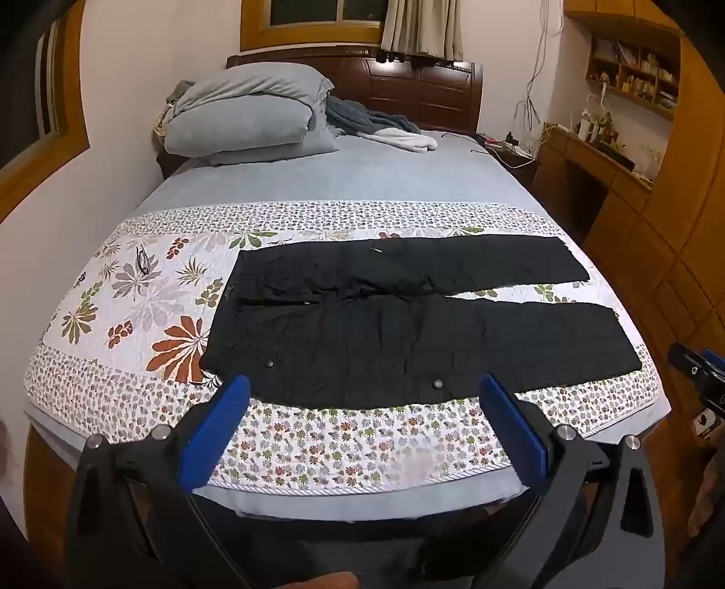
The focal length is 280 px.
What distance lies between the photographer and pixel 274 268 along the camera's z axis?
615 mm

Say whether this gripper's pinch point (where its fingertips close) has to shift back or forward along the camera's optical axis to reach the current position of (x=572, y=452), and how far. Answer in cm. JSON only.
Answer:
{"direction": "back", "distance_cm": 7.8}

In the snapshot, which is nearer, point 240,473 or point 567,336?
point 240,473

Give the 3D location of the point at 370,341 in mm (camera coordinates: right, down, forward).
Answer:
(14, 74, 482)

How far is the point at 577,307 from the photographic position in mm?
548

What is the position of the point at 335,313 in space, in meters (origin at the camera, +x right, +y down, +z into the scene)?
(-0.051, 0.027, 0.520)

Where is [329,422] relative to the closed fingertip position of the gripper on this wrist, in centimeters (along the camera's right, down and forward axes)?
(-4.9, 14.8, 25.3)

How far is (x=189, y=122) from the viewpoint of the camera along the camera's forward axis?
86.0cm

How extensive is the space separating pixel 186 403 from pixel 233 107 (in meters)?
1.146

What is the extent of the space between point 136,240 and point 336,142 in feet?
3.454

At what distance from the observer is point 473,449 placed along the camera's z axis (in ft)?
1.182

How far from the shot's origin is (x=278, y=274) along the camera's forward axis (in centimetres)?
59.9

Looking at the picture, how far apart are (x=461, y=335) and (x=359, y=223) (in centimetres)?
44.8

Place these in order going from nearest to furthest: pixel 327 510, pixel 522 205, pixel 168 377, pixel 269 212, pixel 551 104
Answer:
pixel 327 510
pixel 168 377
pixel 269 212
pixel 522 205
pixel 551 104

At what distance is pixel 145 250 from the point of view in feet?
2.060

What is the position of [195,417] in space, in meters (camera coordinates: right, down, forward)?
(-0.055, 0.039, 0.074)

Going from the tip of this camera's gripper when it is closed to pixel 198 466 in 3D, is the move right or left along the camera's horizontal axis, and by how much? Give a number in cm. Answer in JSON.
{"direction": "left", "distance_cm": 5.0}

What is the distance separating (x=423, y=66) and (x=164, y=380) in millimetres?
2168

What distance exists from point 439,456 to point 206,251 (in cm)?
70.0

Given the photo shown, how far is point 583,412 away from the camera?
380 millimetres

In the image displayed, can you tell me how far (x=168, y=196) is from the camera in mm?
877

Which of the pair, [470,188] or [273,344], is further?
[470,188]

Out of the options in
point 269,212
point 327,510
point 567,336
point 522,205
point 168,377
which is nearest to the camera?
point 327,510

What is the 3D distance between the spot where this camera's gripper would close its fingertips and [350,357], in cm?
33.4

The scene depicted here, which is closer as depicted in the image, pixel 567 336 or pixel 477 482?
pixel 477 482

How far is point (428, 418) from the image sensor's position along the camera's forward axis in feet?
1.300

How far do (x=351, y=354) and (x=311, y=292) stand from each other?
16.5cm
